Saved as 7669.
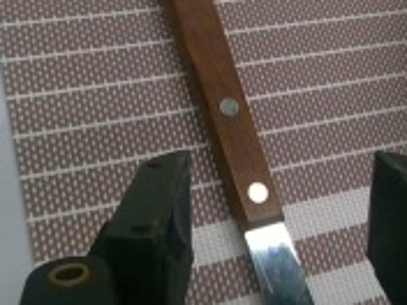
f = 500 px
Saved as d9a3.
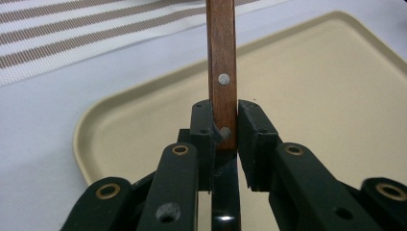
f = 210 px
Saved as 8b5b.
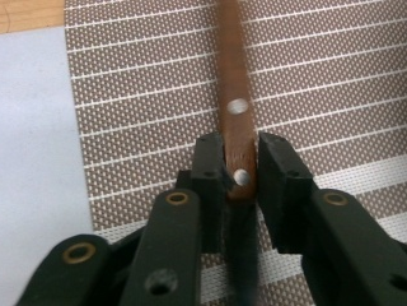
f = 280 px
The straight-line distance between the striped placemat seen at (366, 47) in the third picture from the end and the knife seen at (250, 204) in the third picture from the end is 3.2 in.
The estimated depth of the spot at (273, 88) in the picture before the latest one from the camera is 8.2 in.
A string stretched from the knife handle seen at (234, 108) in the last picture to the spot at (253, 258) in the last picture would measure 2.1 in.
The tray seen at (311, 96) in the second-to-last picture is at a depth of 8.5 in.
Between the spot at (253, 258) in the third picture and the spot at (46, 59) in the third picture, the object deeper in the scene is the spot at (46, 59) in the third picture.
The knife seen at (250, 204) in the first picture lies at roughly 5.6 in from the camera.
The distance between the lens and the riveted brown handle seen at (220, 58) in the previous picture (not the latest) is 3.9 in.
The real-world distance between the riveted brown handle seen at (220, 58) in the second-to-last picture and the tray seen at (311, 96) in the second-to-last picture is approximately 6.2 in.
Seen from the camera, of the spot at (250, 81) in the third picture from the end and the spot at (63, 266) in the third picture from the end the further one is the spot at (250, 81) in the third picture from the end.
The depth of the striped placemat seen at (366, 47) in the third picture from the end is 7.2 in.
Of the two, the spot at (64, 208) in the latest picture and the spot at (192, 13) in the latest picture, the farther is the spot at (192, 13) in the latest picture.
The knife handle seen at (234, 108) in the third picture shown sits 4.0 in from the camera.
